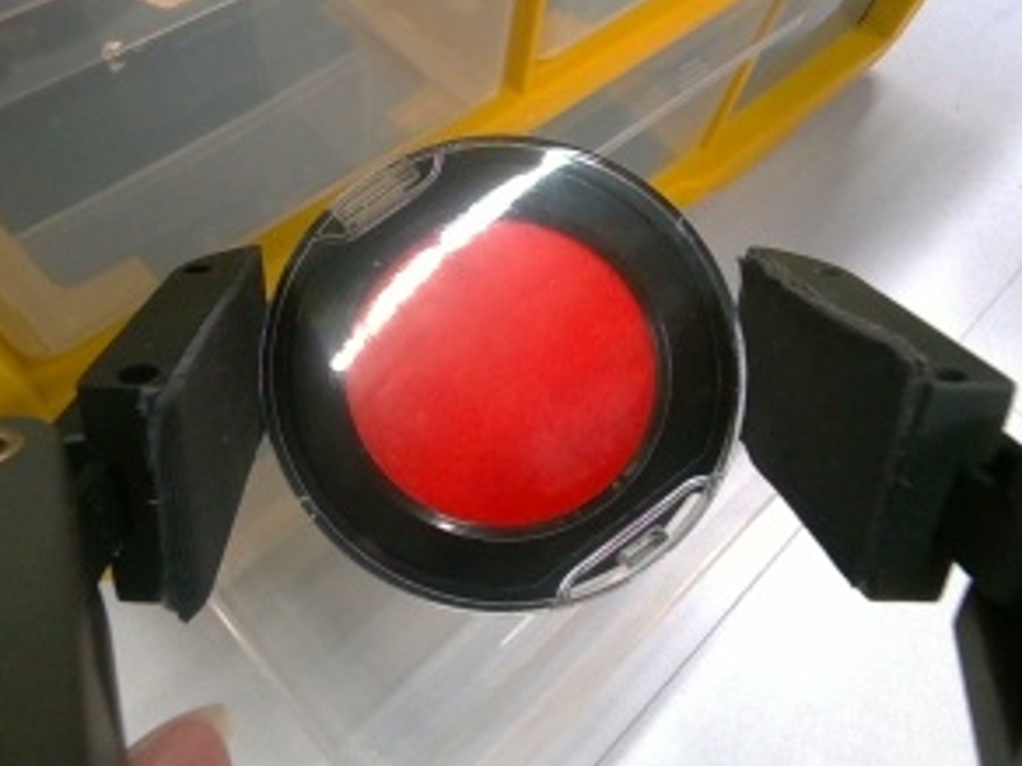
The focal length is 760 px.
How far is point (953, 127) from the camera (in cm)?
35.8
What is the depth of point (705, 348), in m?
0.09
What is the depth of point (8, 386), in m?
0.12
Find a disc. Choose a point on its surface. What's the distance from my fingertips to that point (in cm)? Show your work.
Where the fingertips would meet: pixel (485, 334), depth ≈ 10.8 cm
Disc: pixel (502, 376), depth ≈ 8.9 cm
Forward = object depth − fingertip depth = 8.9 − 10.8 = -1.9 cm
Right of the fingertips ≈ 0.1 cm
Down from the fingertips ≈ 0.6 cm
Straight-line distance = √(forward² + right² + down²) = √((-1.9)² + 0.1² + 0.6²) = 2.0 cm
